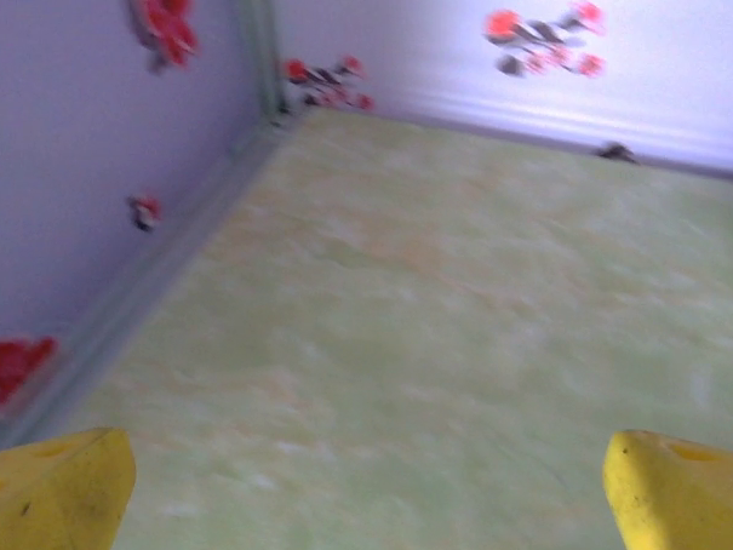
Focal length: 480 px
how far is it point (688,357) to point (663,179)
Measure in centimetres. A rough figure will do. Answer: The distance is about 21 cm.
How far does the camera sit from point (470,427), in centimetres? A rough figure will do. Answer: The depth is 31 cm.
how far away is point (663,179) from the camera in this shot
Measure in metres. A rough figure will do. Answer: Approximately 0.47 m.
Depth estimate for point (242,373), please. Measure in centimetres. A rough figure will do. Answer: 33 cm or so.
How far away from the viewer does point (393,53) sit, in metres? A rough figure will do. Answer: Roughly 0.52 m from the viewpoint.
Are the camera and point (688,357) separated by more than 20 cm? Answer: yes
